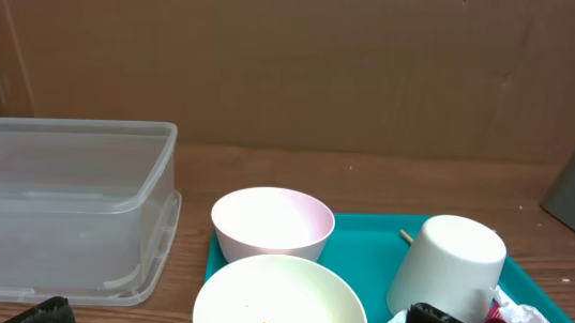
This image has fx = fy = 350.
Question: Which border of the image, right or left, is nearer to the cup?
[A] left [B] right
Answer: [B]

Question: A puck slides from the cup horizontally toward the right border of the image. Will it go over the image's central vertical line?
[A] no [B] yes
Answer: [A]

